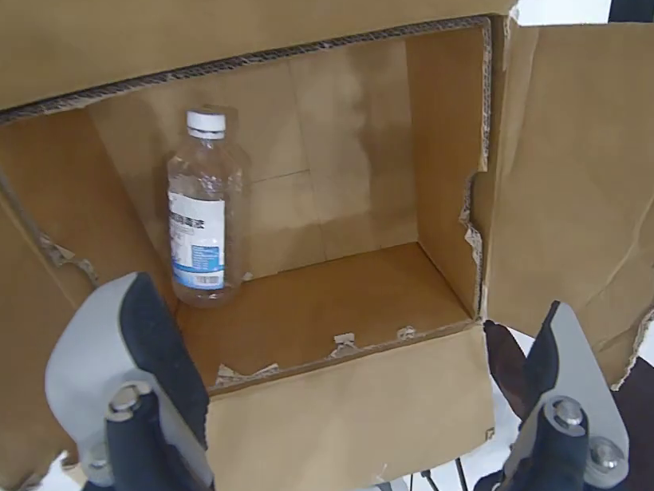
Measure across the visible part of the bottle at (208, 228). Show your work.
Actual span ≈ 18.4 cm
Edges: (205, 111), (210, 305)
Apparent span = √((210 − 205)² + (305 − 111)²) = 194 px
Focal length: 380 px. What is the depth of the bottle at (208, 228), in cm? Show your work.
Depth = focal length × actual span ÷ apparent span = 380 × 18.4 ÷ 194 = 36.0 cm
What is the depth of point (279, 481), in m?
0.34
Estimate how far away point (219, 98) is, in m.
0.34
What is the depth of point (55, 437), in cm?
20.2
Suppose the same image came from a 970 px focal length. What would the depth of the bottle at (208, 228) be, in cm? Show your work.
Depth = focal length × actual span ÷ apparent span = 970 × 18.4 ÷ 194 = 92.0 cm
